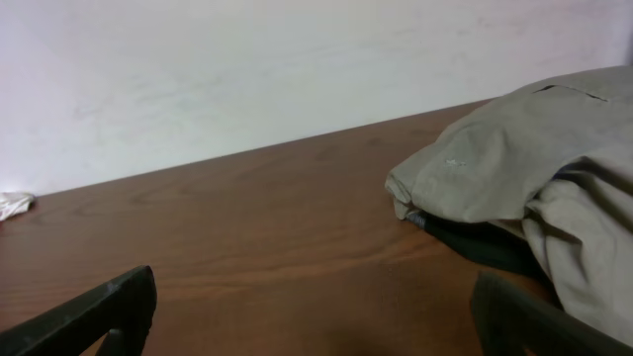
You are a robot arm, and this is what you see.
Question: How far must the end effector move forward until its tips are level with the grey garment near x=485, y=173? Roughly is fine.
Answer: roughly 149 millimetres

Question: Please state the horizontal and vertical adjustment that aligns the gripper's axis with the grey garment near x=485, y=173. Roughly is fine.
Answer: right: 128 millimetres; down: 27 millimetres

